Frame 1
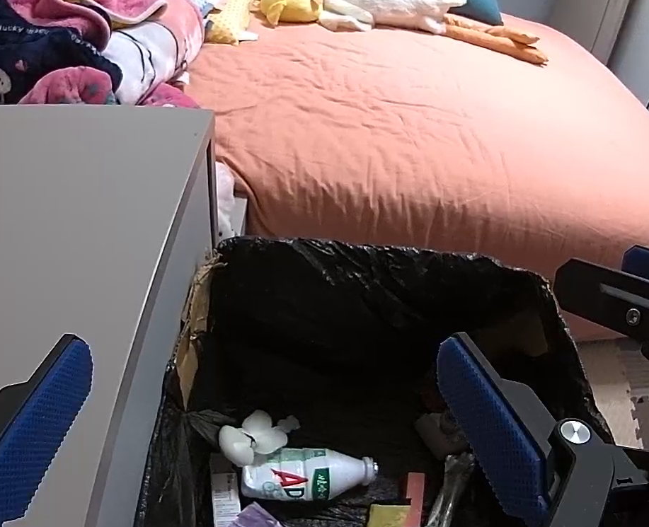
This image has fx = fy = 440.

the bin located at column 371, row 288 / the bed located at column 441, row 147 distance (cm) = 60.1
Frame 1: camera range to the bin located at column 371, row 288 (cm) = 39.4
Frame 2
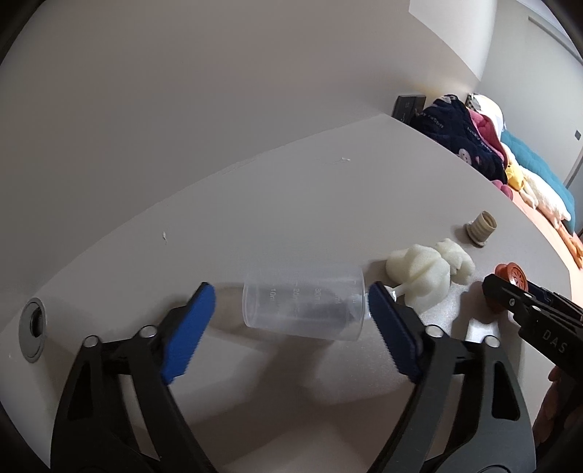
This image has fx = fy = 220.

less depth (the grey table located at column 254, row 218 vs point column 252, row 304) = point column 252, row 304
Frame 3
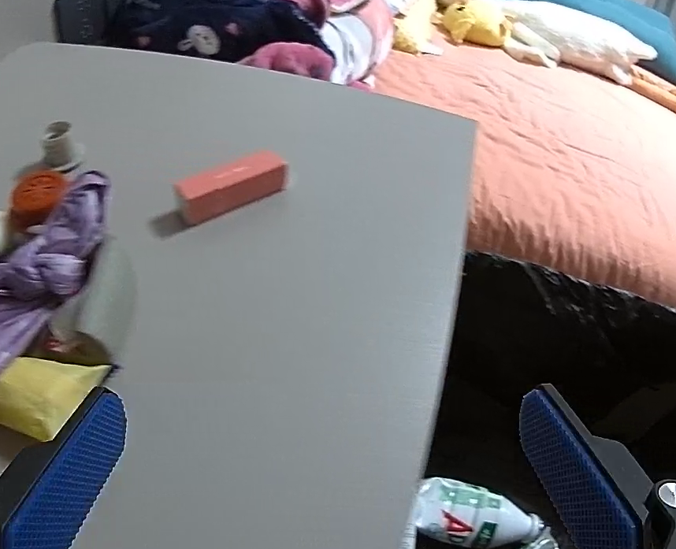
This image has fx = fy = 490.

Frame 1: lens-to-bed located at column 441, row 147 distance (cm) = 89.0
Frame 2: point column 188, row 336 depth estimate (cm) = 7.5
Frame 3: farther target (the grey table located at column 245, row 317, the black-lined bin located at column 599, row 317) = black-lined bin
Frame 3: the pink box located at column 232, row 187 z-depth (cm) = 26.6
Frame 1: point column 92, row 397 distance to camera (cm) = 17.5
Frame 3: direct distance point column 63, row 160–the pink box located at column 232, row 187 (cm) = 12.8
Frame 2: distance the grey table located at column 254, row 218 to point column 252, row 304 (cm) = 7.4
